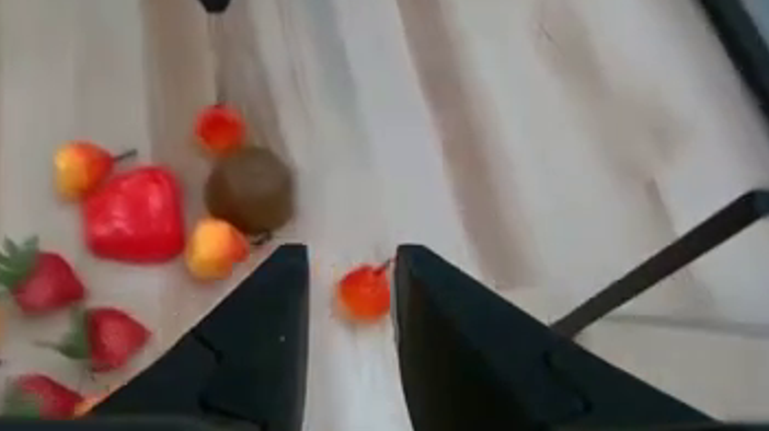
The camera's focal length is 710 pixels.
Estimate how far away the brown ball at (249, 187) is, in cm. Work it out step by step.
Actual size ~ 4.8 cm
Edge pixels: (249, 147), (249, 235)
Apparent size = 235 - 147 = 88 px
Depth = focal length * actual size / apparent size = 710 * 4.8 / 88 = 38.7 cm
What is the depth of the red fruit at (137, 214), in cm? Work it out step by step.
Actual size ~ 5.3 cm
Edge pixels: (84, 214), (182, 214)
Apparent size = 182 - 84 = 98 px
Depth = focal length * actual size / apparent size = 710 * 5.3 / 98 = 38.4 cm
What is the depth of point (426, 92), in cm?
46.1
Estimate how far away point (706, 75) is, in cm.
49.1
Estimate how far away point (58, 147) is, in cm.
41.8
